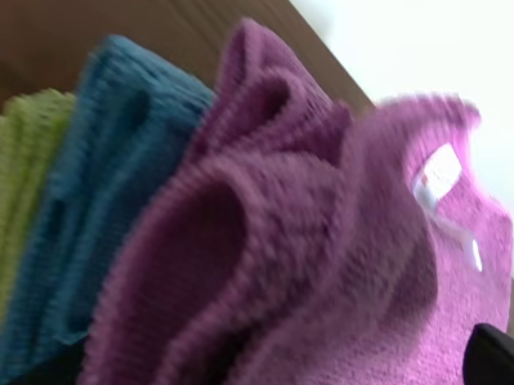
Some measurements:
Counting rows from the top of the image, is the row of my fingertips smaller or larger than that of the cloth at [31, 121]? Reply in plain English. The row number is larger for the fingertips.
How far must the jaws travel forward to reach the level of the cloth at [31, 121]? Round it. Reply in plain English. The forward offset of the cloth at [31, 121] from the gripper's fingertips along the gripper's axis is 4 centimeters.
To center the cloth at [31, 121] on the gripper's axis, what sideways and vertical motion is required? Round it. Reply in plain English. To line the gripper up with the cloth at [31, 121] in its own frame, it should move 7 centimeters left and 4 centimeters up.
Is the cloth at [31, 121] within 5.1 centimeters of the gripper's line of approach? No
